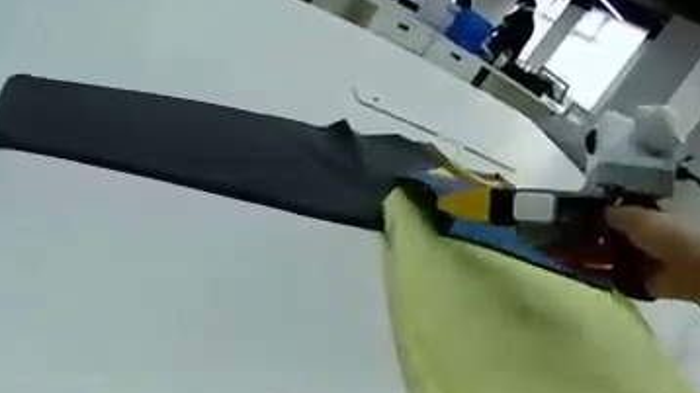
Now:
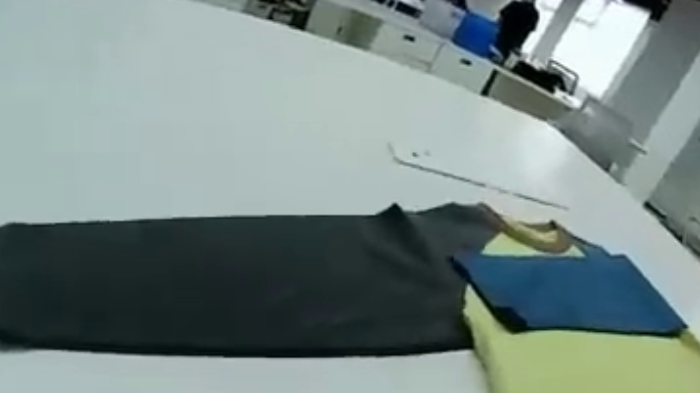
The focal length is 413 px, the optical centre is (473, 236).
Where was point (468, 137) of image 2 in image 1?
[433, 102]
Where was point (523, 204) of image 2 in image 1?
[472, 157]
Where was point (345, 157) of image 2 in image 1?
[311, 88]
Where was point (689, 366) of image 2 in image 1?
[619, 321]
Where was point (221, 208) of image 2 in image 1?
[197, 97]
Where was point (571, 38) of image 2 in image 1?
[567, 49]
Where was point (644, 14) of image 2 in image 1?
[641, 33]
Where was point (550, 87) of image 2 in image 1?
[538, 91]
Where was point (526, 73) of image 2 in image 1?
[516, 74]
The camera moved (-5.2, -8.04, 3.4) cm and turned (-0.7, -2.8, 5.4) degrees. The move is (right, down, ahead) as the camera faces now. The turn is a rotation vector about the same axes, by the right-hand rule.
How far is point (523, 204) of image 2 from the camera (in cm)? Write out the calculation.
In image 1: (472, 157)
Lens distortion: small
Without the rotation = (472, 157) rotated by (0.7, 2.8, -5.4) degrees = (484, 151)
Parallax in y = 151 - 204 = -53 px
Pixels from centre = 151 - 236 = -85 px
Depth = (focal length * move down - pixels from centre * move ahead) / parallax = (413 * (-8.04) - (-85) * 3.4) / (-53) = (-3320.52 - (-289)) / (-53) = -3031.52 / (-53) = 57.2 cm
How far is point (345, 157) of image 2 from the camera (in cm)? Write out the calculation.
In image 1: (311, 88)
Lens distortion: too large to triangulate
Estimated depth ~ 41.7 cm
